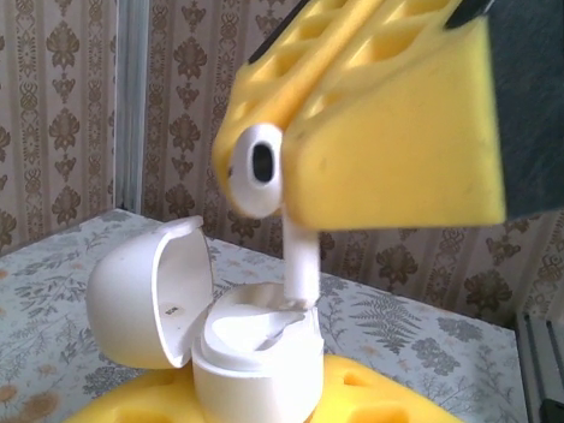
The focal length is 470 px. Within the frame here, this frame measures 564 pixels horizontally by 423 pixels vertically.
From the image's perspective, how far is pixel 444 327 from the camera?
66.7 cm

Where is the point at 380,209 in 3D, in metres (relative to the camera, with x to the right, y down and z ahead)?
(0.016, 0.000, 0.078)

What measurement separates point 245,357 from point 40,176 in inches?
30.77

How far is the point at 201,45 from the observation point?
806 mm

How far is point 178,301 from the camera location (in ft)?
0.271

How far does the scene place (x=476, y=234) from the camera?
728 mm

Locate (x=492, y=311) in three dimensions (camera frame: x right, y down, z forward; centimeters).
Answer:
(32.8, 15.7, 75.1)

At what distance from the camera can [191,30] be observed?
2.642 ft

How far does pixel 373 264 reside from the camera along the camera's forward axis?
801 millimetres

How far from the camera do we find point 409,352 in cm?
59.8

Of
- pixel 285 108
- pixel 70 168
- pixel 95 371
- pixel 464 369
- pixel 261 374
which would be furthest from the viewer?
pixel 70 168

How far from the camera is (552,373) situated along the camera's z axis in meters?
0.602

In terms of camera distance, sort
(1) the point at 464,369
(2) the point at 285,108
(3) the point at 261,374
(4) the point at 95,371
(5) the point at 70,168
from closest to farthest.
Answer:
(3) the point at 261,374, (2) the point at 285,108, (4) the point at 95,371, (1) the point at 464,369, (5) the point at 70,168

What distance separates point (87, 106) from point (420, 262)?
2.045 feet

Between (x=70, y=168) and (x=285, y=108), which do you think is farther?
(x=70, y=168)

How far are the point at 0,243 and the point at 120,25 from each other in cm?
42.9

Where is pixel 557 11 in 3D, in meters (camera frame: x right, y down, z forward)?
(0.048, -0.035, 0.085)

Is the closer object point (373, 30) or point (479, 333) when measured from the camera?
point (373, 30)

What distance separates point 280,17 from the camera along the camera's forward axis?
745 millimetres

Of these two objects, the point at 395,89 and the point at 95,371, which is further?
the point at 95,371

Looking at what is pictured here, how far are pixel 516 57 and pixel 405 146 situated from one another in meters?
0.024

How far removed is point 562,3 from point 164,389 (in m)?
0.096

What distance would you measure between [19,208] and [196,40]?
40.8 cm
